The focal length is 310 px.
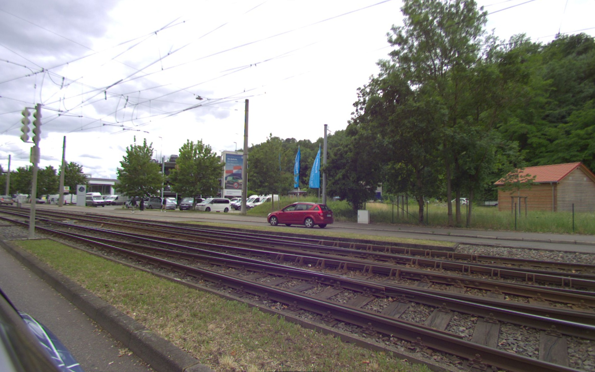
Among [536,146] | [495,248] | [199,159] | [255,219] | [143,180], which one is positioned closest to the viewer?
[495,248]

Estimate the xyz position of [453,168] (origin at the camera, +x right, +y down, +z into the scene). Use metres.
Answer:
(10.01, -1.01, 19.26)

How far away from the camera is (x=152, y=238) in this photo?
459 inches

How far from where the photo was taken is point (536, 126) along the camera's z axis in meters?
48.3

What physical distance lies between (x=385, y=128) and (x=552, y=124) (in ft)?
144

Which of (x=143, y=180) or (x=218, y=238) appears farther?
(x=143, y=180)

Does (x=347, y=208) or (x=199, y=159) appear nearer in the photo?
(x=347, y=208)

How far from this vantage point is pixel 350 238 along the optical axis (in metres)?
11.8

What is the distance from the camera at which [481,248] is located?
9827 millimetres

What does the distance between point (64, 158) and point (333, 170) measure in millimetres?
47404

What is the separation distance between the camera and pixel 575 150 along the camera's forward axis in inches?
1590

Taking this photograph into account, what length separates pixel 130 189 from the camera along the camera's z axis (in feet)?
137

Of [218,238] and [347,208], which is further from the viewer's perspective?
[347,208]

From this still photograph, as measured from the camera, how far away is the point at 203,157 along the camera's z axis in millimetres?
35425

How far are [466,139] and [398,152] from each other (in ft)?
12.2

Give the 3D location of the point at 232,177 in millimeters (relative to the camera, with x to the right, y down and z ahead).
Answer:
(-12550, -1454, 63947)

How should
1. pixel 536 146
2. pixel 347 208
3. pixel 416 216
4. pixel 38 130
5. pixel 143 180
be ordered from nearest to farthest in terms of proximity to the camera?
1. pixel 38 130
2. pixel 416 216
3. pixel 347 208
4. pixel 143 180
5. pixel 536 146

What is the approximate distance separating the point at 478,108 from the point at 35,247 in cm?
2151

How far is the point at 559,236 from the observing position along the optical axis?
49.3ft

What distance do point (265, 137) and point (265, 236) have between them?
1891 centimetres

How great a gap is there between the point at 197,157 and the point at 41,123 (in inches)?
979

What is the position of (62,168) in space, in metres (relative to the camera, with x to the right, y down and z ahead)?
(-42.03, -2.91, 56.28)

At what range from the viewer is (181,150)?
37159mm
